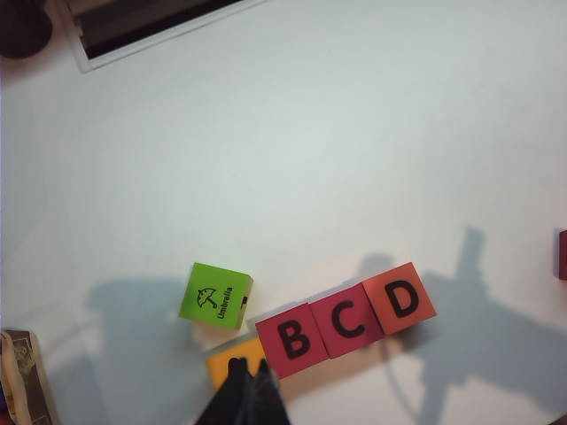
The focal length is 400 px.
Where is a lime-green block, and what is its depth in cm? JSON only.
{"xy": [215, 298], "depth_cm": 36.2}
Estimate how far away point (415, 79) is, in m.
0.476
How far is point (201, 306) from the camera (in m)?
0.360
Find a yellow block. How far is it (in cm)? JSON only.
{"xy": [251, 349], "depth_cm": 34.9}
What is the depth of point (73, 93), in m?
0.473
